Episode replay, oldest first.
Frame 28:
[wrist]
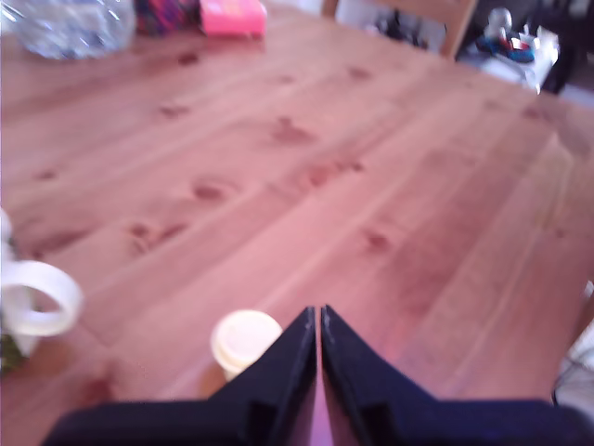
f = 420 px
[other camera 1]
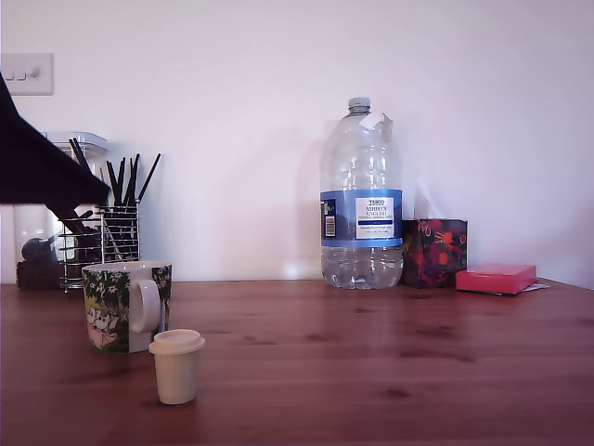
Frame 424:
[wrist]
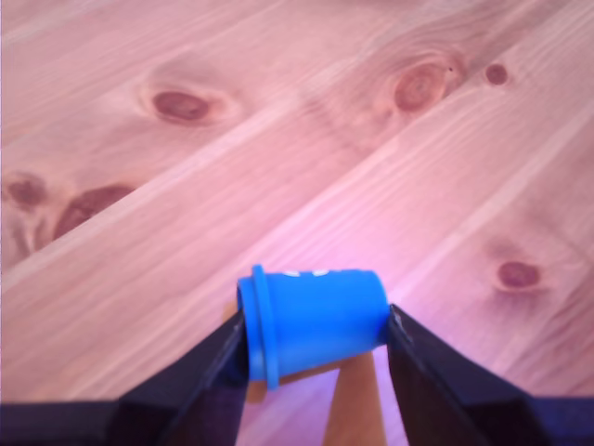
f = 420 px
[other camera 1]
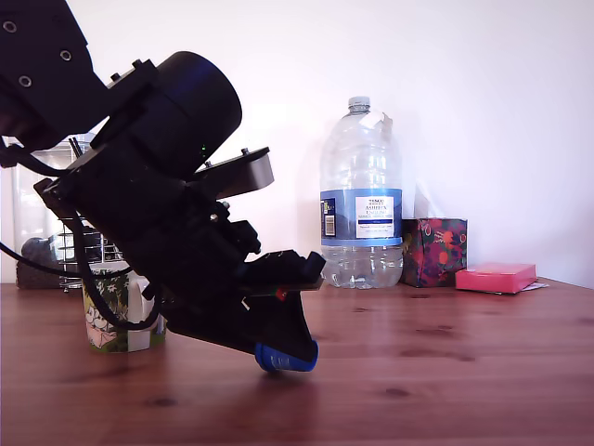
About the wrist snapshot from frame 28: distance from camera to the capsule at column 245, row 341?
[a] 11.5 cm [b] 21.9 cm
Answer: b
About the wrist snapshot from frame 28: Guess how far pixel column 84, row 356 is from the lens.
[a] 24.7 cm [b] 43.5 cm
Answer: a
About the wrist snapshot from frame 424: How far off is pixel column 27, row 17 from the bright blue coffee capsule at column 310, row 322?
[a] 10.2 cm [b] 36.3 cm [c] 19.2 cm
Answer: c
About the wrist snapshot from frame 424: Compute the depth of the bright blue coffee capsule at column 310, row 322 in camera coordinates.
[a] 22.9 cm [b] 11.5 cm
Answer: b
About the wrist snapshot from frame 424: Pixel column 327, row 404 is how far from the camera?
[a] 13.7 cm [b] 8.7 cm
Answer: a
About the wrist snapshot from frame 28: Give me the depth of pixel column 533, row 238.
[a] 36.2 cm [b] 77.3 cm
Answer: a
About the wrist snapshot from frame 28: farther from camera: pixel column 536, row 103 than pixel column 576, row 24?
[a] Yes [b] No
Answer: b
